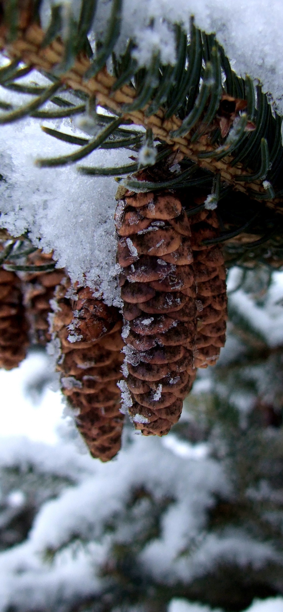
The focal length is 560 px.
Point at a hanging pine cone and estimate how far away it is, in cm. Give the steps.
Location: (156, 308)
Edges: (152, 194), (160, 434)
Size in pixels = sqrt((160 - 152)^2 + (434 - 194)^2) = 240 px
True size: about 5.6 cm
Depth = focal length * true size / size in pixels = 560 * 5.6 / 240 = 13.1 cm
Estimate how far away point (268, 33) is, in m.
0.15
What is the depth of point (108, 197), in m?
0.15
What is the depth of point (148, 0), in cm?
11.7
